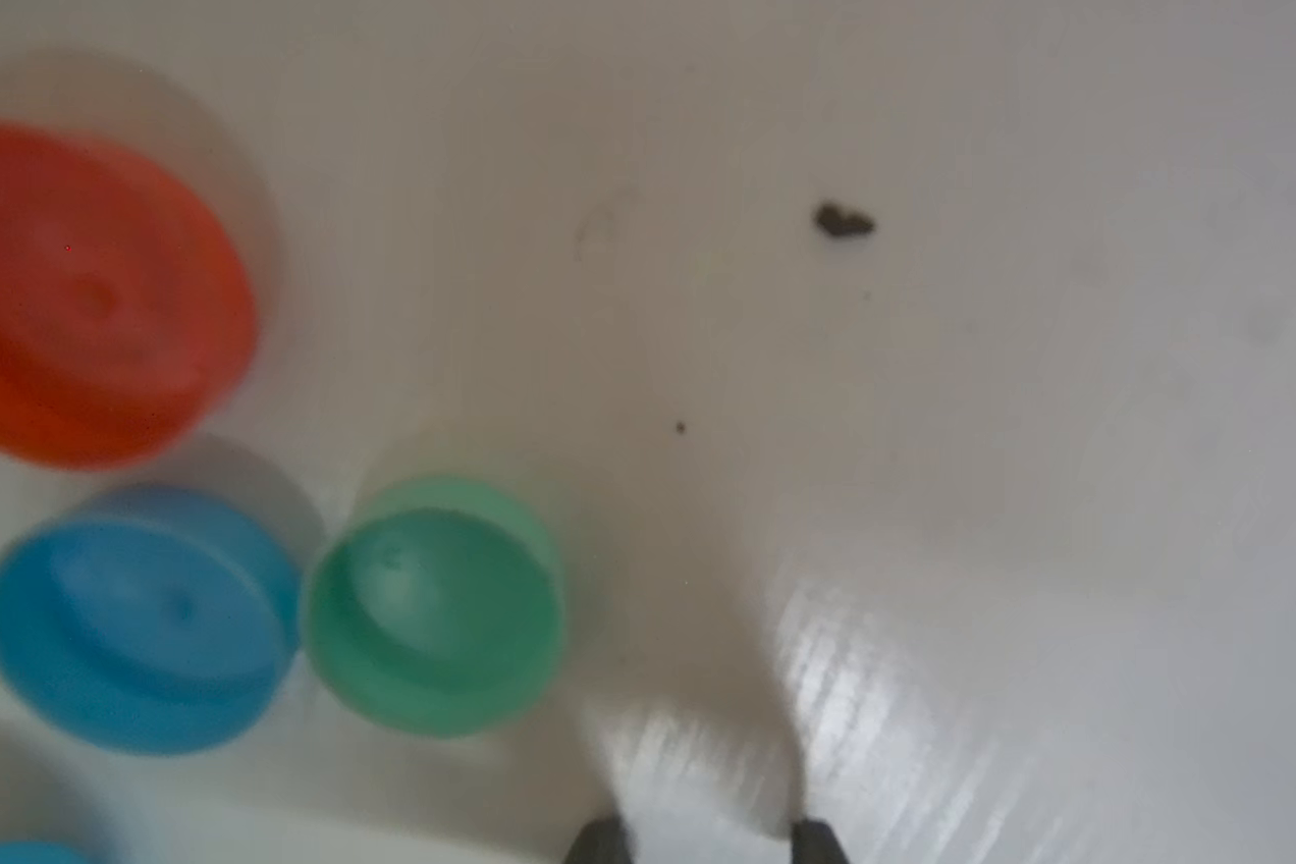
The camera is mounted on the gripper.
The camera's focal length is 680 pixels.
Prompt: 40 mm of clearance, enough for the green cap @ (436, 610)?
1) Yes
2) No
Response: 1

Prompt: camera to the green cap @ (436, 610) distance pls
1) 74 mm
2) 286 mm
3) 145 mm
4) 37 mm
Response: 1

